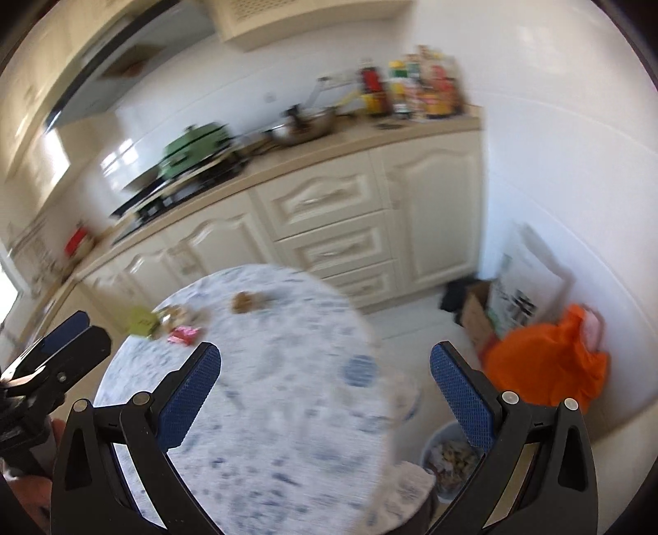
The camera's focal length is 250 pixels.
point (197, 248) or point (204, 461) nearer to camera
point (204, 461)

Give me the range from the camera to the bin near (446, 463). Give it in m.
0.546 m

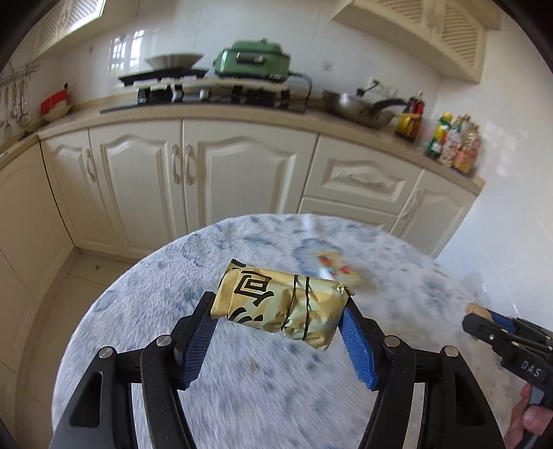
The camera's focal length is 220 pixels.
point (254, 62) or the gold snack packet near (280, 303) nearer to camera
the gold snack packet near (280, 303)

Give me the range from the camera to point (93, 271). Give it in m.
0.844 m

